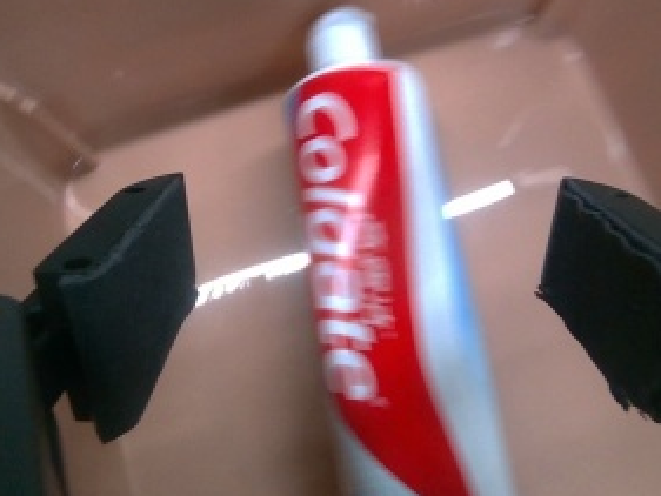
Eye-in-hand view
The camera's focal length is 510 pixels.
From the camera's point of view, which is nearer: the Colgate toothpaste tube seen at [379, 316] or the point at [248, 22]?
The Colgate toothpaste tube seen at [379, 316].
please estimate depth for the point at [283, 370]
I'd say 15.3 cm.
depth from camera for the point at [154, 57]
I'd say 14.7 cm.
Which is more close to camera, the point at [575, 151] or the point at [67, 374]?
The point at [67, 374] is nearer the lens.
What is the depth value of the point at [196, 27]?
Roughly 14.1 cm from the viewpoint.
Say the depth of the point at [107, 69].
About 14.5 cm from the camera.
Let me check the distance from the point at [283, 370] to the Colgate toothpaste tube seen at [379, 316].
Approximately 5.3 cm.
